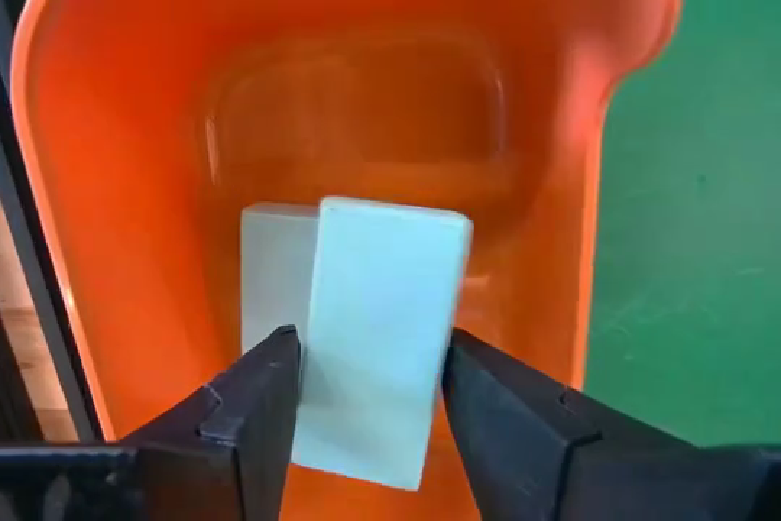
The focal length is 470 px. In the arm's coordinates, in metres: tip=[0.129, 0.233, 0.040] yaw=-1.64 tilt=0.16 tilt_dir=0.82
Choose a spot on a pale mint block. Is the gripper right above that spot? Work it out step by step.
Pale mint block: pixel (383, 319)
Where the gripper would land: (371, 346)
Error right in the picture: about 0.003 m
Error up in the picture: about 0.012 m
Picture right, in the arm's axes = (cos(yaw), sin(yaw)) = (cos(-1.64), sin(-1.64)) = (-0.069, -0.998)
Picture up, in the arm's axes = (-sin(yaw), cos(yaw)) = (0.998, -0.069)
Move = error right * picture right + error up * picture up = 0.003 * (-0.069, -0.998) + 0.012 * (0.998, -0.069) = (0.012, -0.004) m
Goal = tip + move = (0.129, 0.233) + (0.012, -0.004) = (0.141, 0.229) m
Length of the move = sqrt(0.012^2 + (-0.004)^2) = 0.013 m
Lined up (within 0.02 m)? 0.013 < 0.02, so yes
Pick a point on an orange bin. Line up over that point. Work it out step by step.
Orange bin: pixel (78, 172)
Where the gripper would land: (371, 346)
Error right in the picture: about -0.055 m
Error up in the picture: about 0.041 m
Picture right, in the arm's axes = (cos(yaw), sin(yaw)) = (cos(-1.64), sin(-1.64)) = (-0.069, -0.998)
Picture up, in the arm's axes = (-sin(yaw), cos(yaw)) = (0.998, -0.069)
Move = error right * picture right + error up * picture up = -0.055 * (-0.069, -0.998) + 0.041 * (0.998, -0.069) = (0.045, 0.052) m
Goal = tip + move = (0.129, 0.233) + (0.045, 0.052) = (0.174, 0.285) m
Length of the move = sqrt(0.045^2 + 0.052^2) = 0.069 m
Already lined up (within 0.02 m)? 0.069 >= 0.02, so no
